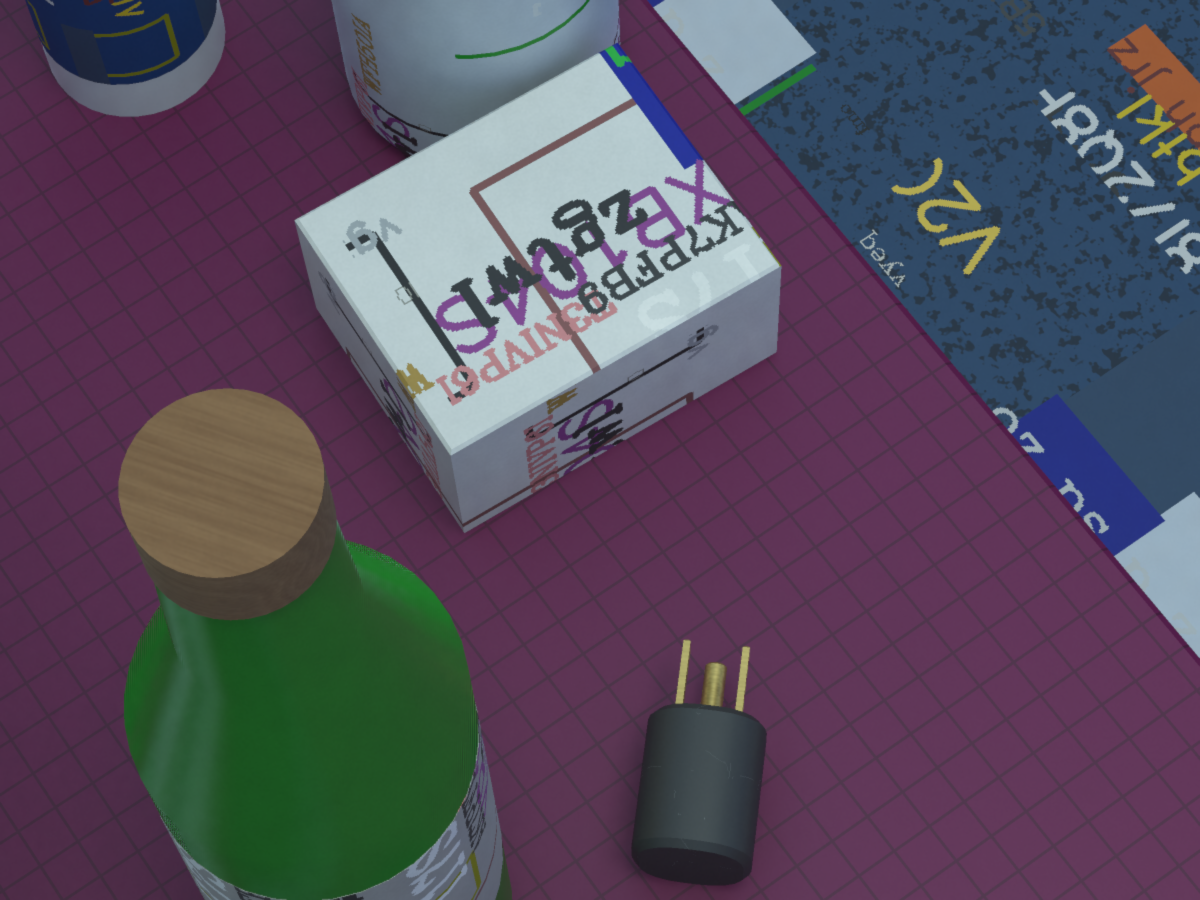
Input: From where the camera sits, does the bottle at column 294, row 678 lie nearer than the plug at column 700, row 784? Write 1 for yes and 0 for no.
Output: 1
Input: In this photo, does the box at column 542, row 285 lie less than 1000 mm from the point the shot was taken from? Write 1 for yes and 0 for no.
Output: 1
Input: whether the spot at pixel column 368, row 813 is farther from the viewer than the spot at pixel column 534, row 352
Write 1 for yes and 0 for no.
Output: 0
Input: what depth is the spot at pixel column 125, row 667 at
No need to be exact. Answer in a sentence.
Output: The camera is 683 mm from the spot at pixel column 125, row 667.
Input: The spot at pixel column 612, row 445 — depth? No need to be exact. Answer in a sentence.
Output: It's 700 mm away.
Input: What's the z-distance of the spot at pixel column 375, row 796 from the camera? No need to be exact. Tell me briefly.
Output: Roughly 514 mm from the viewpoint.
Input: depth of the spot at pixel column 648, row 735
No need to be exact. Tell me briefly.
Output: Approximately 650 mm.
